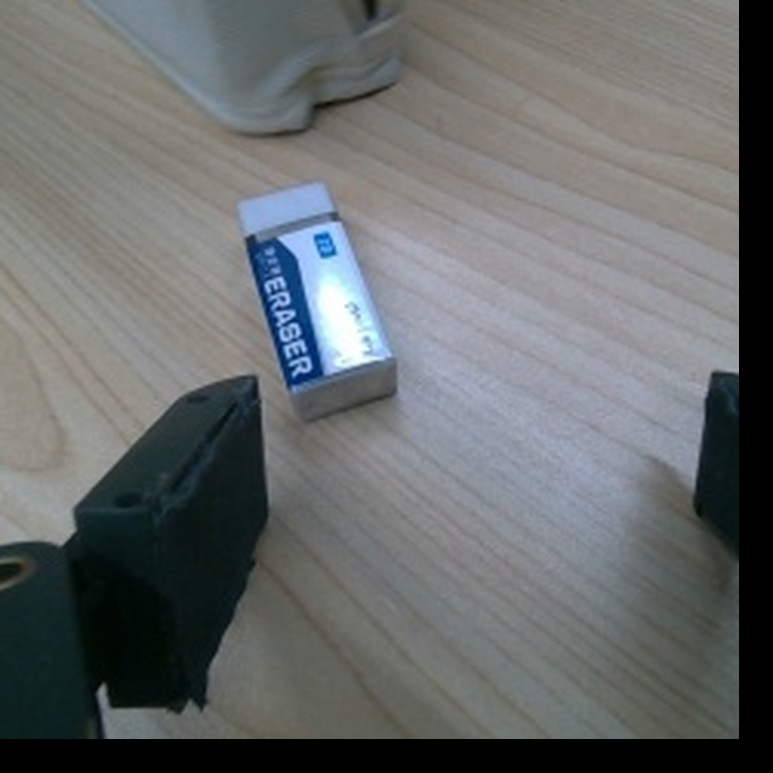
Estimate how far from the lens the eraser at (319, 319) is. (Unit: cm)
Roughly 10.7 cm.
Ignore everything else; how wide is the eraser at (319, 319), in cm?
Roughly 1.7 cm.
